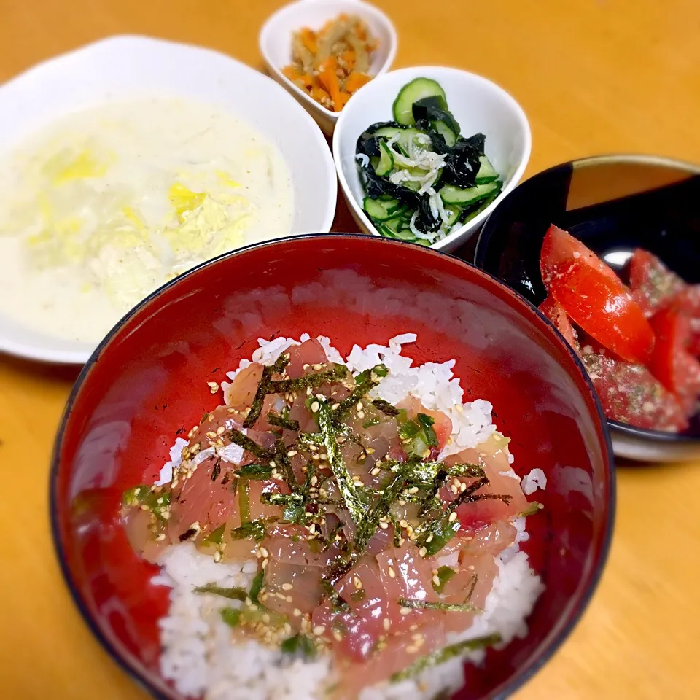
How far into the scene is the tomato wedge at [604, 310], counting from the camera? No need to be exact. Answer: 35 centimetres
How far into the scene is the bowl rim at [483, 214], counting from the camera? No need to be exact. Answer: 38 centimetres
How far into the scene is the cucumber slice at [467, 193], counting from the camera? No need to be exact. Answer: 41 centimetres
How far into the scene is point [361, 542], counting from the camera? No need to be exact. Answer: 31 centimetres
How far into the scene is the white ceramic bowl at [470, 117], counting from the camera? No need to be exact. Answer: 43 centimetres
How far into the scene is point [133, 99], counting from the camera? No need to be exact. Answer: 46 centimetres
